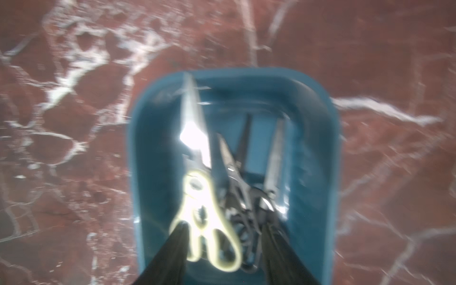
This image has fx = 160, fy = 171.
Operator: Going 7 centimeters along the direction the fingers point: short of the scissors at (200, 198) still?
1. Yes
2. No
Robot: 2
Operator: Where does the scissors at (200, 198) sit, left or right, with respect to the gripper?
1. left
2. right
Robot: 1
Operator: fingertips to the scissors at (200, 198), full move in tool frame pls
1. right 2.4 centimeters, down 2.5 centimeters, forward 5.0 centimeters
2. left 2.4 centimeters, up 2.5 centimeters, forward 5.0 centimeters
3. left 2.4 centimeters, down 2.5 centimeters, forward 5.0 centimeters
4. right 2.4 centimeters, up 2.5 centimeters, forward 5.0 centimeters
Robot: 3
